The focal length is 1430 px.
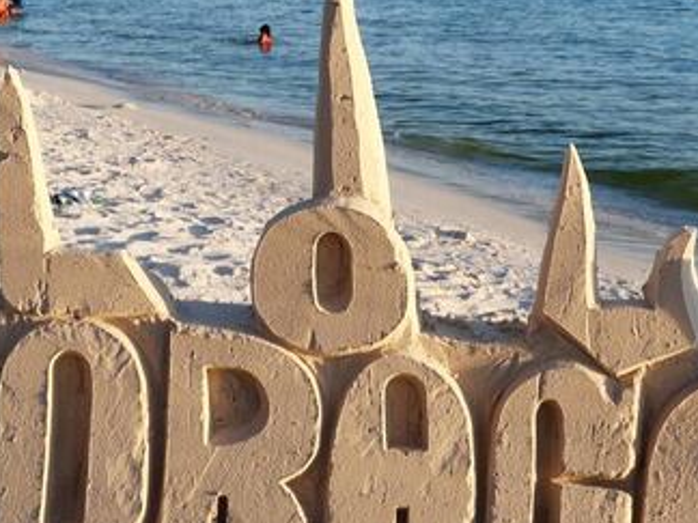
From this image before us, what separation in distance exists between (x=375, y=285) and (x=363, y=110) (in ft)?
1.63

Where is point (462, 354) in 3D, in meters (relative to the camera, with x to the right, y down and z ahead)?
(0.29, 0.24, 3.71)

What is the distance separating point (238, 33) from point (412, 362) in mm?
29240

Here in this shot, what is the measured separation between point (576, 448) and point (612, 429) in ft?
0.33

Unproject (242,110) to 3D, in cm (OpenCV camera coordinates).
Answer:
(-140, -195, 1875)

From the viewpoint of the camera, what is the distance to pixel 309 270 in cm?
361

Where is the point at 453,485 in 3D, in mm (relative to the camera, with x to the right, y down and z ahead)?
(264, 567, 3624)

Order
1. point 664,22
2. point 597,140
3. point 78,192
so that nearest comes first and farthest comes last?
point 78,192 < point 597,140 < point 664,22

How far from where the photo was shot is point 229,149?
1467 centimetres

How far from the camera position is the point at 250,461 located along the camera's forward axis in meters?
3.65

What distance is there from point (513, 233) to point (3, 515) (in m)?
7.80

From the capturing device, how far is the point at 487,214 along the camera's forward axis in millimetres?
11922

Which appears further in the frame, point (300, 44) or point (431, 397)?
point (300, 44)

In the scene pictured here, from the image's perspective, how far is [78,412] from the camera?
3783mm

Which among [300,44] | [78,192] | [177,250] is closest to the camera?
[177,250]

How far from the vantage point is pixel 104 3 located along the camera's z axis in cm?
4525

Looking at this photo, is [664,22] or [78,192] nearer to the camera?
[78,192]

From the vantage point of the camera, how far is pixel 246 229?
9.40 meters

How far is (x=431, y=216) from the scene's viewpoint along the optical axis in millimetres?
11273

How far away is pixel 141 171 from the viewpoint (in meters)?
11.9

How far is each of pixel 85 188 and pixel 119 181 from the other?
22.2 inches

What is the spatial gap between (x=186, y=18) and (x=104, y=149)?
84.5 feet
